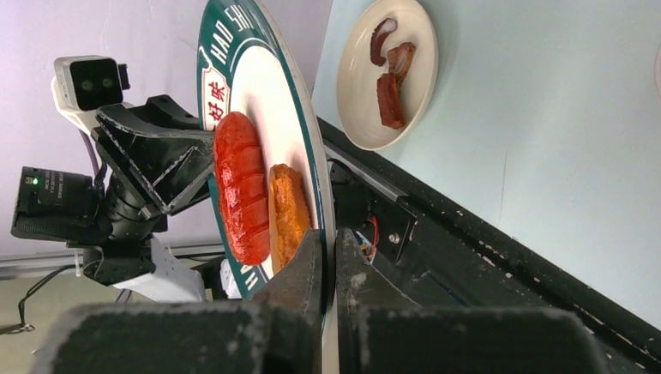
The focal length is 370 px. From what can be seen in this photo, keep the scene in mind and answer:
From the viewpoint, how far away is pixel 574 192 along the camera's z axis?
12.04 inches

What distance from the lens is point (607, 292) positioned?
28.4cm

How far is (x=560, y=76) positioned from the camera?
12.45 inches

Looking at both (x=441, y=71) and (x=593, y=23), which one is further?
(x=441, y=71)

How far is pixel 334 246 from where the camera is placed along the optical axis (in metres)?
0.119

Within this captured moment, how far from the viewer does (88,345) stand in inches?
1.25

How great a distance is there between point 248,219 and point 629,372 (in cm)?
30.1

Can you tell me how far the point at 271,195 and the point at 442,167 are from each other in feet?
0.991

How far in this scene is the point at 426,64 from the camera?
44.1 centimetres

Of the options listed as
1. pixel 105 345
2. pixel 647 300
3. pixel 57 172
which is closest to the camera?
pixel 105 345

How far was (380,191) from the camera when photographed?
1.677 feet

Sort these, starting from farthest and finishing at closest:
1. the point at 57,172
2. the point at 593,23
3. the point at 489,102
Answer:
the point at 489,102
the point at 57,172
the point at 593,23

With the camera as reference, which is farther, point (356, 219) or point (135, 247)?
point (356, 219)

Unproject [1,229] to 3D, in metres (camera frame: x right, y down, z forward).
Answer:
(-0.545, 0.070, 0.605)

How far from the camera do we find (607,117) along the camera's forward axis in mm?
286

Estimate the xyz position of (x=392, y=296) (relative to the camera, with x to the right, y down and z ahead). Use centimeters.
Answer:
(1.4, 2.4, 8.2)

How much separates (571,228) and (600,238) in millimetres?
23

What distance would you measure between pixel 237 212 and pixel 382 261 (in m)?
0.332

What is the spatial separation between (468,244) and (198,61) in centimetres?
31.6

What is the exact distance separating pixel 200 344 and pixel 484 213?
1.269 ft

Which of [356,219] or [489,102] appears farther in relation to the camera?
[356,219]

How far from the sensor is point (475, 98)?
0.389m

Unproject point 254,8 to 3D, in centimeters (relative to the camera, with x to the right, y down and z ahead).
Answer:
(-3.0, -6.9, 14.3)
